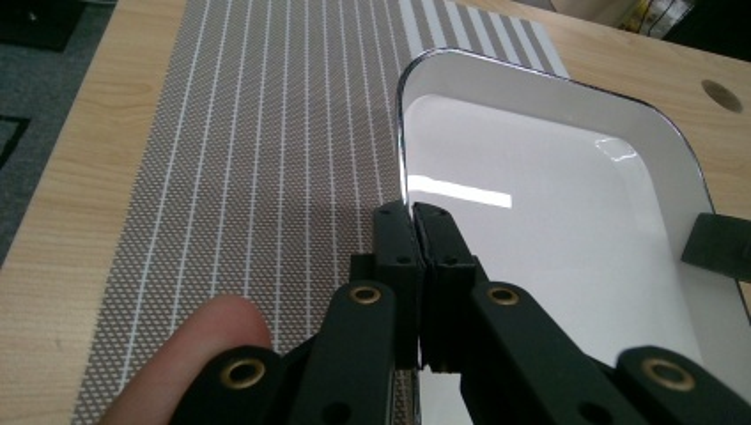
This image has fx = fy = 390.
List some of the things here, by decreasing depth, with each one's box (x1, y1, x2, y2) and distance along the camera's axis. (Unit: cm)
1. gray striped placemat: [73, 0, 565, 423], 19.6 cm
2. white enamel tray: [399, 50, 751, 425], 16.9 cm

